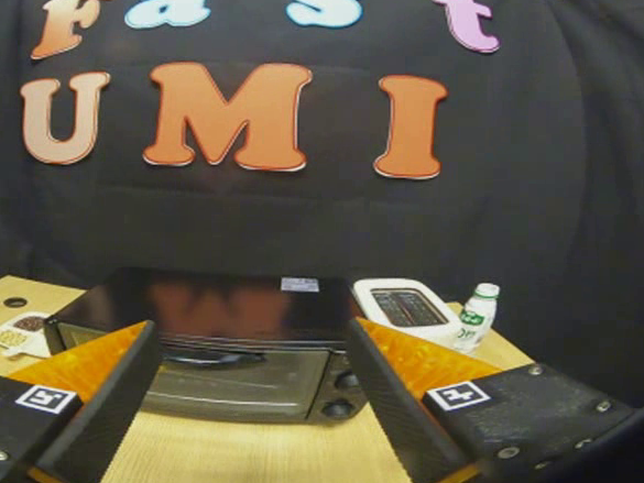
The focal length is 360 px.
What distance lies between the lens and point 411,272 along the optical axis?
0.905 m

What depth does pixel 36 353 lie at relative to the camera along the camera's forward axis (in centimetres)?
43.2

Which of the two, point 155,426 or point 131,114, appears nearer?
point 155,426

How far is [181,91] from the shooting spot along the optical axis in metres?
0.706

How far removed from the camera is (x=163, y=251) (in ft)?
2.685

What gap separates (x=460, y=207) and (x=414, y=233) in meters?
0.152

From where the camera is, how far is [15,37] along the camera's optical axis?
0.578m

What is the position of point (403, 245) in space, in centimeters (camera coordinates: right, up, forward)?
(20.6, -1.7, 88.0)

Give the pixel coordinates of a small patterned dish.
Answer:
(18, 333)

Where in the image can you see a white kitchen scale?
(408, 307)

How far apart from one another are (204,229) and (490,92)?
2.789ft

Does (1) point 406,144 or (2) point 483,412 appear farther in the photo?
(1) point 406,144

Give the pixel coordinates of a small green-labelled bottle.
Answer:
[478,316]

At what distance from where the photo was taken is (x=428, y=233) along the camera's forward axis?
0.883 m

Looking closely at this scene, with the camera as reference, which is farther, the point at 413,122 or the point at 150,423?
the point at 413,122

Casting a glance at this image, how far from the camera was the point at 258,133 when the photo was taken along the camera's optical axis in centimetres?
76.0

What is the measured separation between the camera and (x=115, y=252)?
2.651ft

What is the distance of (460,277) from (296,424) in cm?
68.0

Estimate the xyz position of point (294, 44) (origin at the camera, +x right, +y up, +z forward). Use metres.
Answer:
(-0.046, 0.520, 0.703)

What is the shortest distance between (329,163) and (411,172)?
0.202 meters
